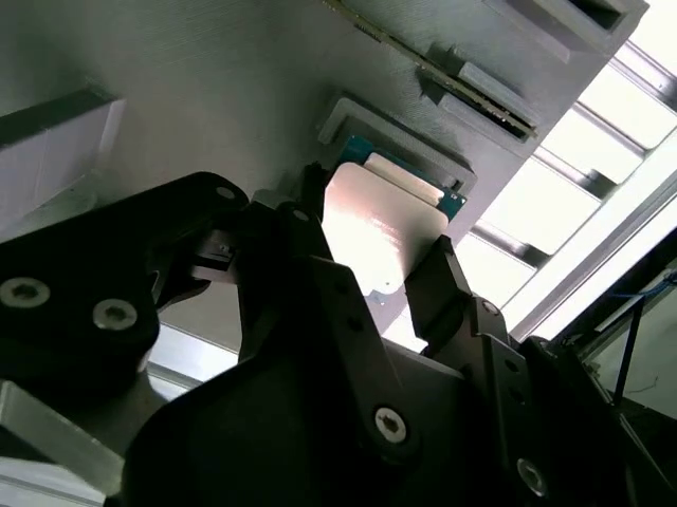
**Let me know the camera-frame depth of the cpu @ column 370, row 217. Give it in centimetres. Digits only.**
14.6

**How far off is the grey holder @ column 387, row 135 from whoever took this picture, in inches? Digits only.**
5.7

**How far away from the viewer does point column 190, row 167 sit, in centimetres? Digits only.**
16.3

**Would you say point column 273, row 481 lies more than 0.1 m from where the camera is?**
no

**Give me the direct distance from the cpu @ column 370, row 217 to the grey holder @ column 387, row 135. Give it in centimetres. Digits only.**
2.9

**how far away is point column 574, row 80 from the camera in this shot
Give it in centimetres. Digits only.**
14.3

